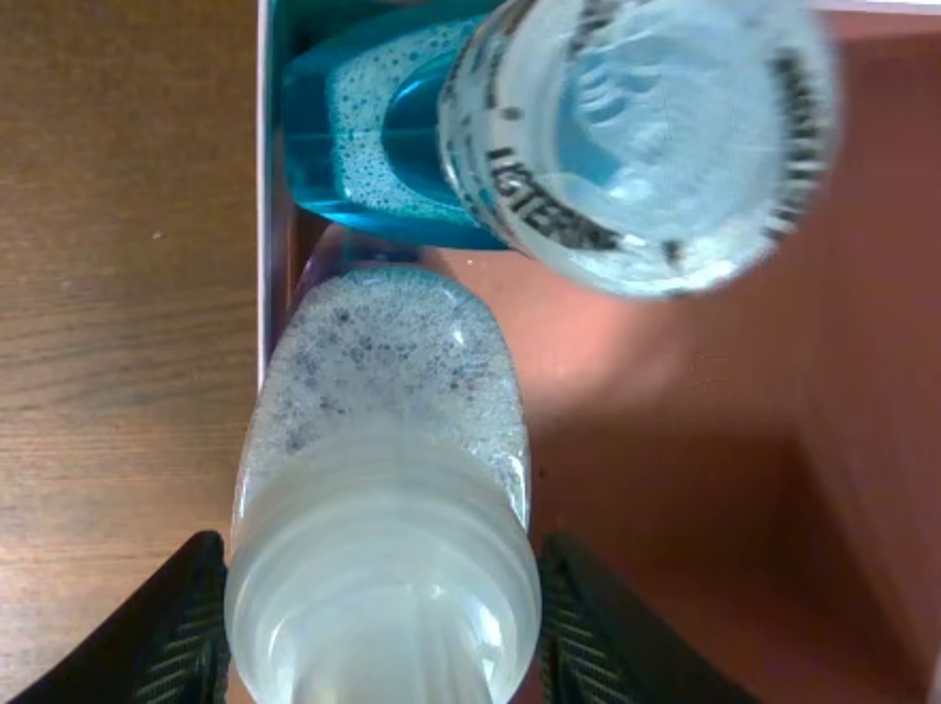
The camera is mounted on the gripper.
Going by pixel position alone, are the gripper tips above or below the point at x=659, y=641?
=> The gripper tips appear above the point at x=659, y=641 in the photo.
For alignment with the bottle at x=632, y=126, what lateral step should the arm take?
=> I'd say 2.2 centimeters to the right.
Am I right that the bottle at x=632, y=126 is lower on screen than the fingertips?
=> No.
